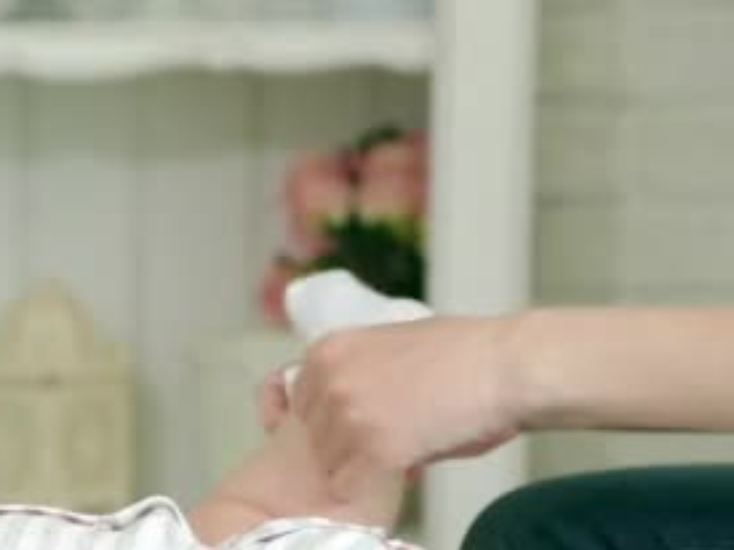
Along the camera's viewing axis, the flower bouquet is 3.5 m out.
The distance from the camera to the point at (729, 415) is 2.3 m.
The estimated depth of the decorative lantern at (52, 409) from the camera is 3.6 m.
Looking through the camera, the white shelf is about 3.4 m away.
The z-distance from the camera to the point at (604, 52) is 3.6 m.
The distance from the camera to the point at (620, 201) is 3.6 m.
